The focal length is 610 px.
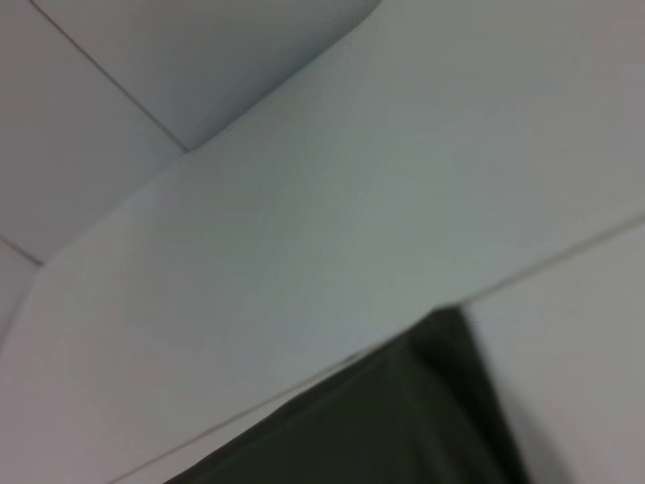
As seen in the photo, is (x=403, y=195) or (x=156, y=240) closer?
(x=403, y=195)

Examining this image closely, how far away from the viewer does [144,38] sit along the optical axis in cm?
81.9

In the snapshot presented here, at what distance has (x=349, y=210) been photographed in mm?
535

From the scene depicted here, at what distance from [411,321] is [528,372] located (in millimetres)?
95

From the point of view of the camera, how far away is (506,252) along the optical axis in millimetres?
378

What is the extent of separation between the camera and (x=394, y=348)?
0.383 m

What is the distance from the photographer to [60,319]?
86.2cm

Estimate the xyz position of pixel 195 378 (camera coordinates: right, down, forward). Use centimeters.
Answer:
(-11.5, 11.6, 52.7)

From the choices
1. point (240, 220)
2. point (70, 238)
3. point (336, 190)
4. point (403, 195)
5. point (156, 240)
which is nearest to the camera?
point (403, 195)

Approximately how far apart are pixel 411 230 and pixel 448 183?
0.047 meters

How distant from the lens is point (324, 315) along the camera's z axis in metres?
0.460

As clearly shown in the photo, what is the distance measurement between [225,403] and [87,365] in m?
0.299

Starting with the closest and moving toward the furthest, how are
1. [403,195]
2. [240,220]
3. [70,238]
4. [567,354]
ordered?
[567,354], [403,195], [240,220], [70,238]

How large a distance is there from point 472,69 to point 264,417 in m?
0.355

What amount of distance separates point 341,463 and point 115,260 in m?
0.606

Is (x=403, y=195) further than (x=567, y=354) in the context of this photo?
Yes

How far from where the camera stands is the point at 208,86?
0.872 m

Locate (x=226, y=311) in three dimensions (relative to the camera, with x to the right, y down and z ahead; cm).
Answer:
(-9.4, 6.2, 56.4)

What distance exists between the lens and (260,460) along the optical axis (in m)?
0.404

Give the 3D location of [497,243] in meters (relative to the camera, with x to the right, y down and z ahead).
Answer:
(0.107, 0.000, 0.388)

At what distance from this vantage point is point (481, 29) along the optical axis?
23.44 inches

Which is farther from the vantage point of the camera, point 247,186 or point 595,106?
point 247,186

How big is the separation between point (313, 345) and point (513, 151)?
200 millimetres
